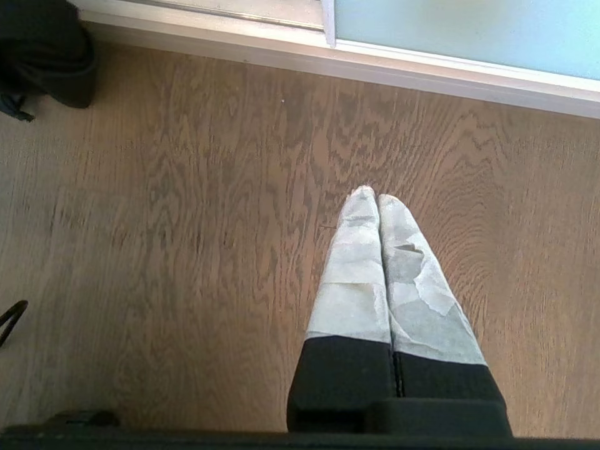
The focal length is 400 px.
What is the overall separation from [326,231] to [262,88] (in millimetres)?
232

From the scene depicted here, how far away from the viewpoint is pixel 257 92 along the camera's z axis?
1.983 ft

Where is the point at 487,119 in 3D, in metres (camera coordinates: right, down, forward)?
(0.277, -0.156, 0.571)

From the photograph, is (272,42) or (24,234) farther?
(24,234)

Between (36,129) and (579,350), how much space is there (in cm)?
87.4

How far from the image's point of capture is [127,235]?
618 mm

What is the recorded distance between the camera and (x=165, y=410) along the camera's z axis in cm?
61.1

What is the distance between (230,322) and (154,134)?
0.300 metres

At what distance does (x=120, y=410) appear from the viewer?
2.024 ft

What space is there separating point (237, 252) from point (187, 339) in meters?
0.147

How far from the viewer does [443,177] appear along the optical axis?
57.7cm

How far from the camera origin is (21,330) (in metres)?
0.630

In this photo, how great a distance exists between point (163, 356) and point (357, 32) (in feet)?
1.710

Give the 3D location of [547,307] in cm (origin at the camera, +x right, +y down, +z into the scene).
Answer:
(36.8, 12.3, 56.4)

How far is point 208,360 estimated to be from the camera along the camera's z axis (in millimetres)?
605

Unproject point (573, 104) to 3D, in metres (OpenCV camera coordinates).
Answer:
(0.388, -0.172, 0.535)

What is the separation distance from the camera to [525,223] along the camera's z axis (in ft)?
1.860

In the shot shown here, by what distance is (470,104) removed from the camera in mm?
573

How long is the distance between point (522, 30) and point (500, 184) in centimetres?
22.7

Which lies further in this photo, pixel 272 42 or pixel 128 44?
pixel 128 44
